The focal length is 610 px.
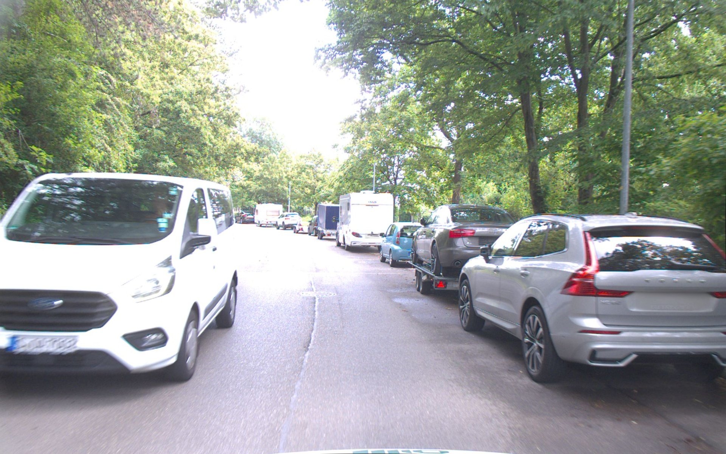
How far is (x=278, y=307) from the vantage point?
35.5ft

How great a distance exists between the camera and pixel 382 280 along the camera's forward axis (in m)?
16.2

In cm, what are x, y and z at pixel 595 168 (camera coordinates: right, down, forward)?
(405, -94, 1089)

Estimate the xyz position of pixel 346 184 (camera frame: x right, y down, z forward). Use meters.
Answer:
(-1.69, -2.77, 45.85)

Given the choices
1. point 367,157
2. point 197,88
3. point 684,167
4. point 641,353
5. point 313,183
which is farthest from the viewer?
point 313,183

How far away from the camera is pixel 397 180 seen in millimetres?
43318

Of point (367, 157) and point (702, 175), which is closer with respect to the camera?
point (702, 175)

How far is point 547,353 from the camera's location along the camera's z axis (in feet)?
19.9

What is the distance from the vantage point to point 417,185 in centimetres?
3997

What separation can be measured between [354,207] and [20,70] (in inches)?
673

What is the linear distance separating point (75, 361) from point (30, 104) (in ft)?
34.9

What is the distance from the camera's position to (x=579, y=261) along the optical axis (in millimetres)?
5718

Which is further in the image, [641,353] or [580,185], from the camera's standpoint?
[580,185]

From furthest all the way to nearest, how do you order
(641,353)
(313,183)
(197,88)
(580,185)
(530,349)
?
(313,183)
(197,88)
(580,185)
(530,349)
(641,353)

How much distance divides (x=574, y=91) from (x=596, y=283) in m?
11.6

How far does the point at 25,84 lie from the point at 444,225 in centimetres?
1057

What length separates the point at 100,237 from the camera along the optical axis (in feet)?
19.8

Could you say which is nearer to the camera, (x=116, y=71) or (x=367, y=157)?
(x=116, y=71)

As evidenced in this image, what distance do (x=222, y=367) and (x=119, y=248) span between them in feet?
5.31

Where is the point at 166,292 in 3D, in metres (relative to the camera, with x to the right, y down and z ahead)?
(-1.91, 0.62, 5.77)

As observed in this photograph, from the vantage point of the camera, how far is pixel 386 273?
1855 centimetres

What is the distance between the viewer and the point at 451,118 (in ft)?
58.9

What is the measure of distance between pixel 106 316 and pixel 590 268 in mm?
4420
